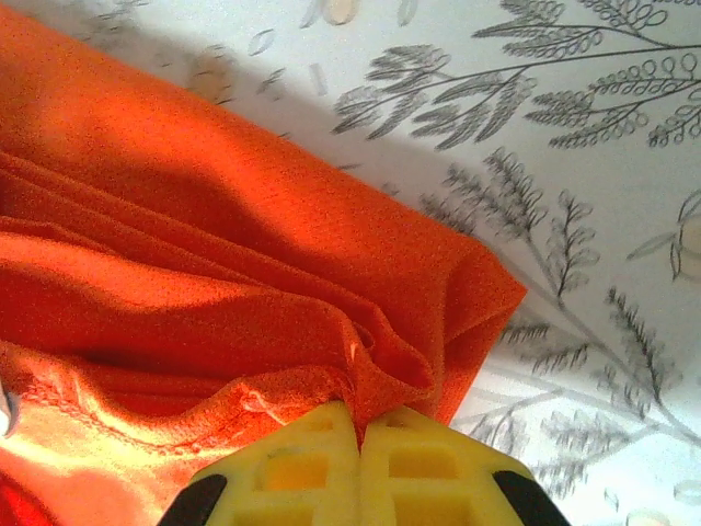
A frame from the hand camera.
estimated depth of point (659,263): 3.5 inches
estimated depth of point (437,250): 3.7 inches
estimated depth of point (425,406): 3.6 inches
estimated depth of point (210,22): 5.0 inches
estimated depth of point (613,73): 3.4 inches
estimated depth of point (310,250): 3.9 inches
